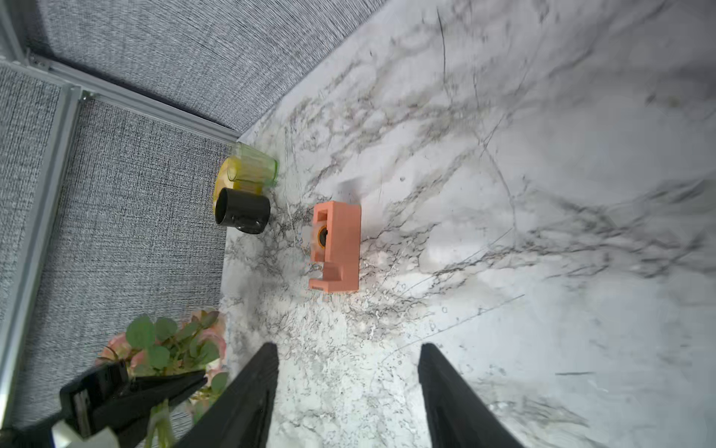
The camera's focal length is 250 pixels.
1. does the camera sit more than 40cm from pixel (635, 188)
No.
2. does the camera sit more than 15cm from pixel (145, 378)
Yes.
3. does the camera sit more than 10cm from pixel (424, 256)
Yes.
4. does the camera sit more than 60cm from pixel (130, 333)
No.
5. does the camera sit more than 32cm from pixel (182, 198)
Yes.
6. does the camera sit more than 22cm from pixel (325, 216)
Yes.
